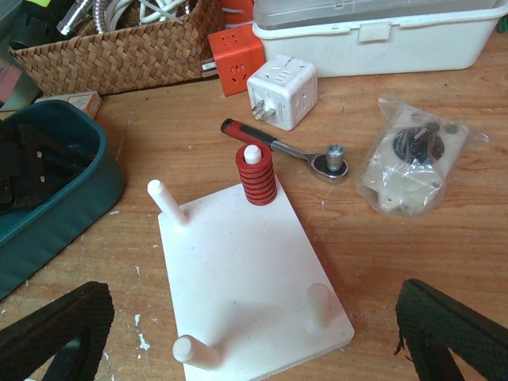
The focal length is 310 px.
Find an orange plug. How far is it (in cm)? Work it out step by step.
Position in the image: (236, 57)
Edge pixels: (216, 66), (264, 51)
Size in the image = sqrt((264 - 216)^2 + (66 - 51)^2) = 50 px
True size ≈ 6.1 cm
Distance from the camera = focal length * true size / size in the image = 310 * 6.1 / 50 = 37.8 cm
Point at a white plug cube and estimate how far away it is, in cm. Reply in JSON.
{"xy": [282, 91], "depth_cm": 30.8}
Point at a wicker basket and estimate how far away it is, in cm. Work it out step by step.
Position in the image: (119, 49)
Edge pixels: (118, 29), (134, 90)
Size in the image = sqrt((134 - 118)^2 + (90 - 29)^2) = 63 px
True size ≈ 8.1 cm
Distance from the camera = focal length * true size / size in the image = 310 * 8.1 / 63 = 39.9 cm
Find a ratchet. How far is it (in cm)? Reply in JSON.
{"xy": [298, 151], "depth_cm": 31.7}
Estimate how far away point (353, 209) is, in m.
0.282
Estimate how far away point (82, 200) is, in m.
0.284
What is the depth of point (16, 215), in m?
0.335
